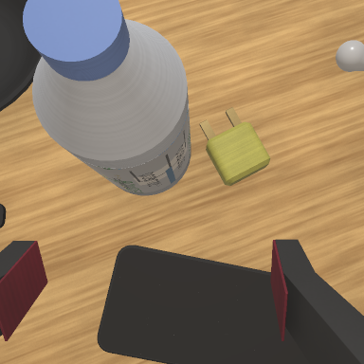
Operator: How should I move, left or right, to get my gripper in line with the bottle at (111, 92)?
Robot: left
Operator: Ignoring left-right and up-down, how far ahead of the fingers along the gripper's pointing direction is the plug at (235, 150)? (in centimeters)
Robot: around 12cm
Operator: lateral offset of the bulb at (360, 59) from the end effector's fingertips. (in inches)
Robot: right by 5in
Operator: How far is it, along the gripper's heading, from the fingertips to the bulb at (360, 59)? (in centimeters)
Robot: around 17cm
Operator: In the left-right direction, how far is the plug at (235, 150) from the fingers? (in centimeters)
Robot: right by 4cm
